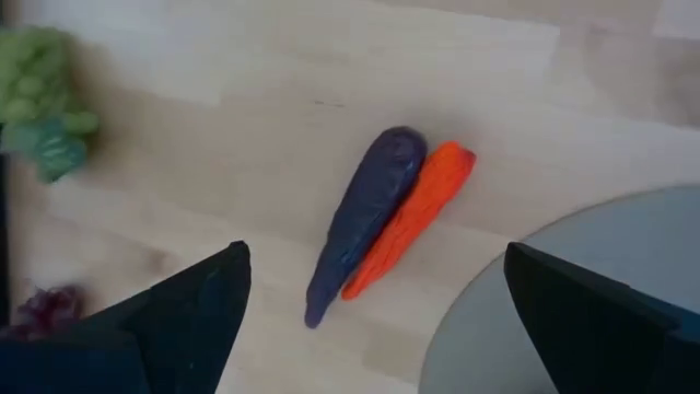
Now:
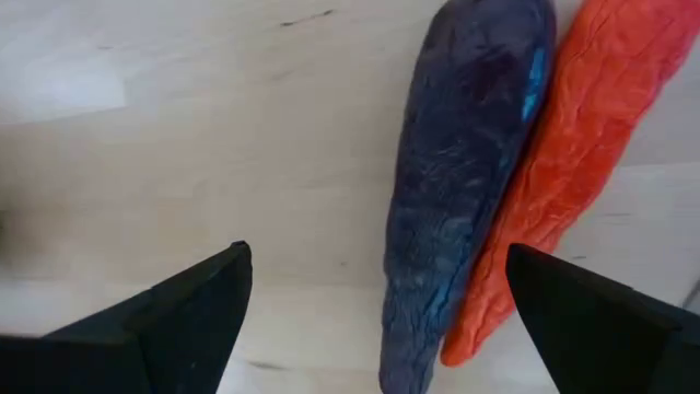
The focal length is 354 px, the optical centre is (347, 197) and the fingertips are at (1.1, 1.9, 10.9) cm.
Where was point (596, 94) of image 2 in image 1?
[433, 185]
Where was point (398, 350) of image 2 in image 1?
[321, 278]
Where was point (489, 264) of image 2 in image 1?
[376, 246]
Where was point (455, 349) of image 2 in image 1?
[350, 289]
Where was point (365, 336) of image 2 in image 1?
[306, 267]
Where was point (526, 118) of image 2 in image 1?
[404, 184]
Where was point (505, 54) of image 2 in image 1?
[402, 159]
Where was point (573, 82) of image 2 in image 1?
[426, 177]
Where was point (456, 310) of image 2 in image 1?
[356, 266]
